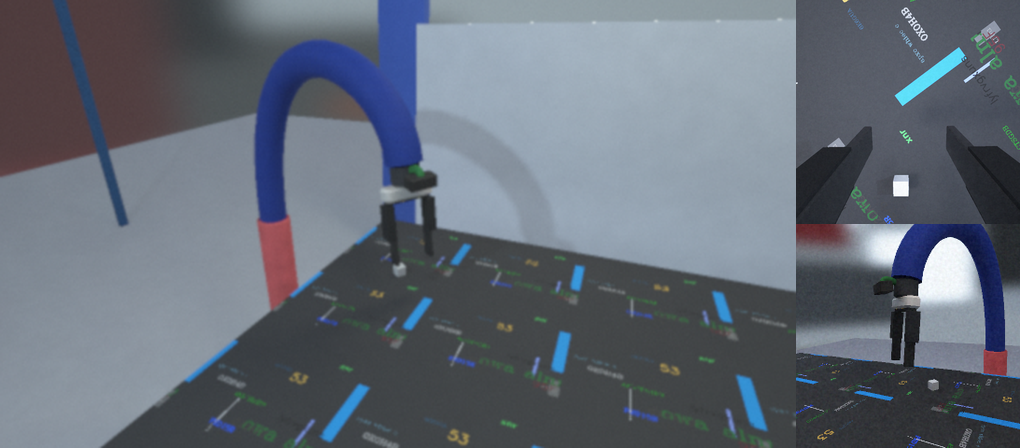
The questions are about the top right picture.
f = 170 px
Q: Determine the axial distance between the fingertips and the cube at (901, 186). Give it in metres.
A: 0.047 metres.
